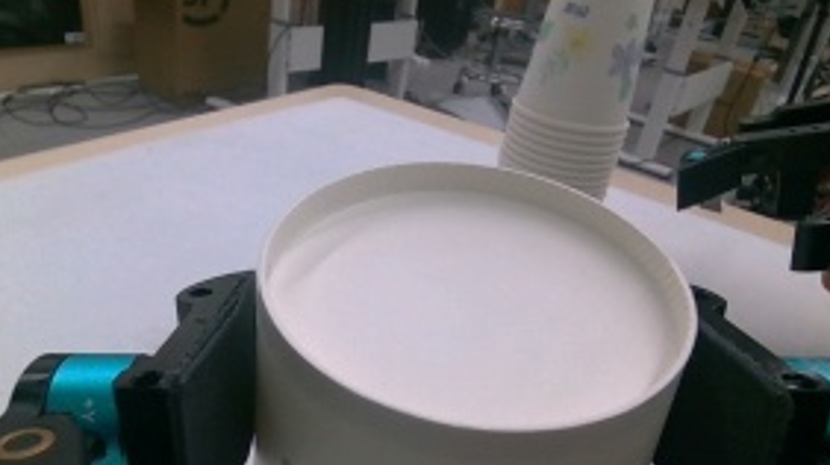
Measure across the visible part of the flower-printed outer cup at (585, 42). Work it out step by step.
Real span ≈ 5.7 cm
Opposite edges: (539, 30), (639, 56)
Span in pixels = sqrt((639 - 539)^2 + (56 - 30)^2) = 103 px
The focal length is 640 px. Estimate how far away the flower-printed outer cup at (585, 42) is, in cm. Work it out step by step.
Distance = focal length * real span / span in pixels = 640 * 5.7 / 103 = 35.4 cm
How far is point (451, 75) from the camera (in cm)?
339.9
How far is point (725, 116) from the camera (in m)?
3.125
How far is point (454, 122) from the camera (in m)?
0.678
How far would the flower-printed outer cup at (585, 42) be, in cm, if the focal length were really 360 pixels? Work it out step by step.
Distance = focal length * real span / span in pixels = 360 * 5.7 / 103 = 19.9 cm
